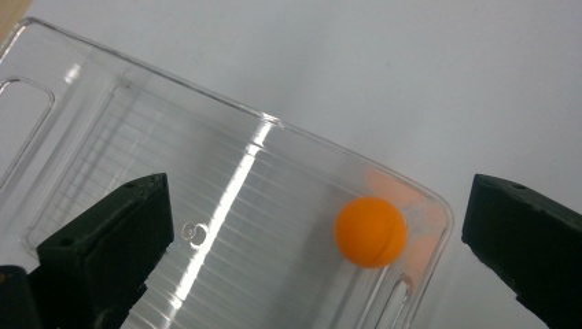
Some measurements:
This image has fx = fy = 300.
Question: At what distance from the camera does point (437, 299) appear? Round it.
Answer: 19 centimetres.

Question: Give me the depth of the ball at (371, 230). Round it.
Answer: 16 centimetres.

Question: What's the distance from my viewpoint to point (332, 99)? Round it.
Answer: 22 centimetres.

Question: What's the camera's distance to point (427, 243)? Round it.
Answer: 19 centimetres.

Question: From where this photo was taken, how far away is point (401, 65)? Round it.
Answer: 22 centimetres.

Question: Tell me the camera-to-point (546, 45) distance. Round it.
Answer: 20 centimetres.

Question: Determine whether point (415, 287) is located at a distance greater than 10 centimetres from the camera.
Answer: Yes.

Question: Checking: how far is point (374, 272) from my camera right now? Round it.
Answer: 19 centimetres.

